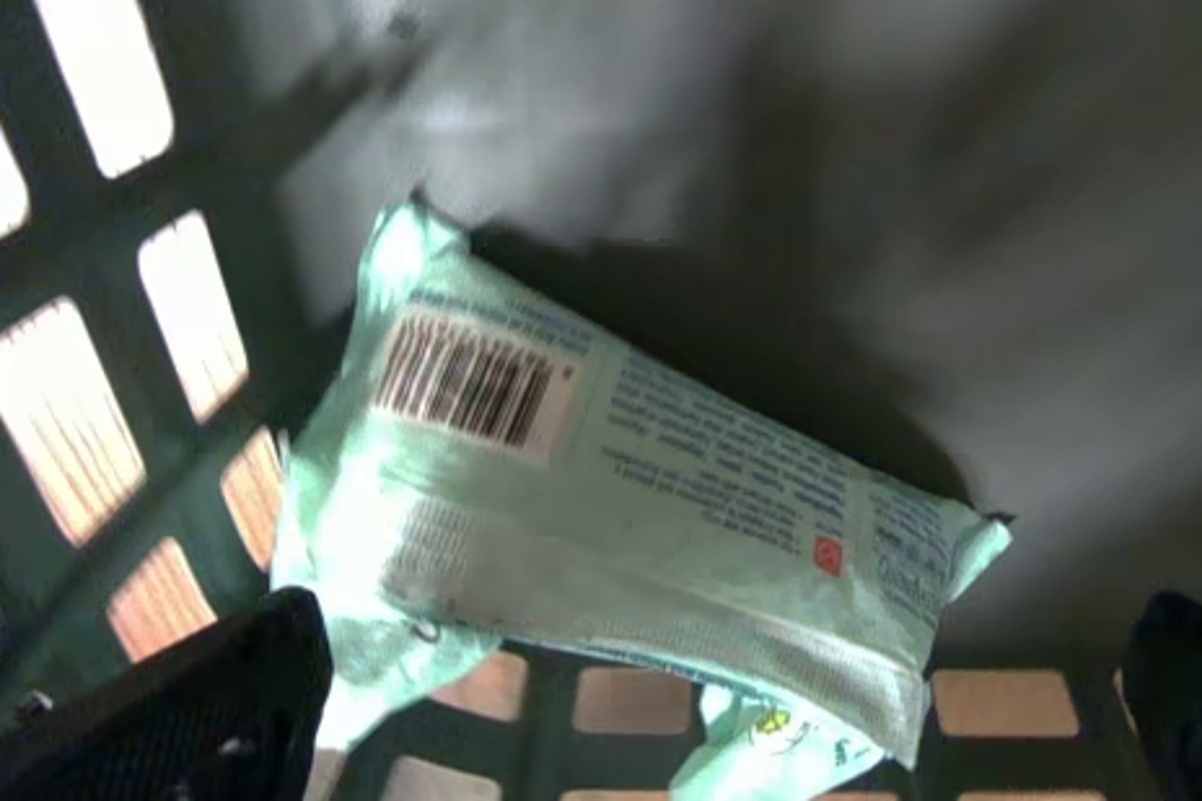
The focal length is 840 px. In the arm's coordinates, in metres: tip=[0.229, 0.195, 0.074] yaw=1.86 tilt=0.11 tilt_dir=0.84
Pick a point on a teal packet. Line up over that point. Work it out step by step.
Teal packet: at (545, 499)
Going straight down, the gripper lands at: (703, 450)
Error right in the image ≈ -0.022 m
Error up in the image ≈ -0.001 m
Image right, in the arm's axes = (cos(yaw), sin(yaw)) = (cos(1.86), sin(1.86)) = (-0.285, 0.958)
Image up, in the arm's axes = (-sin(yaw), cos(yaw)) = (-0.958, -0.285)
Move = error right × image right + error up × image up = -0.022 × (-0.285, 0.958) + (-0.001) × (-0.958, -0.285) = (0.007, -0.021) m
New position = tip + move = (0.229, 0.195) + (0.007, -0.021) = (0.236, 0.174) m
Distance to move = √(0.007² + (-0.021)²) = 0.022 m
Lined up before moving (within 0.02 m)? 0.022 ≥ 0.02, so no
